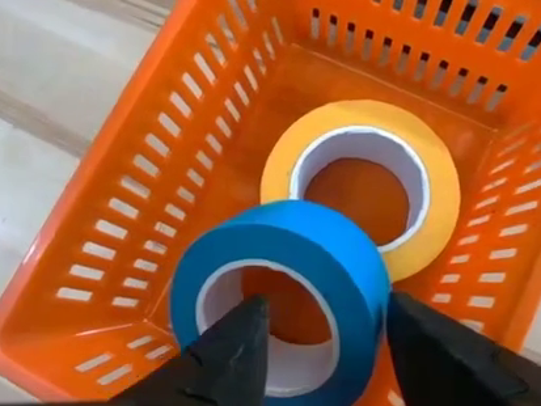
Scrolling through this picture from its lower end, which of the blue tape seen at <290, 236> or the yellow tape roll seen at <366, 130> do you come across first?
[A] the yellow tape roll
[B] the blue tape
B
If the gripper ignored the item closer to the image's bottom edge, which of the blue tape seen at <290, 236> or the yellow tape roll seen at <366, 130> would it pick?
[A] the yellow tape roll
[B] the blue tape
A
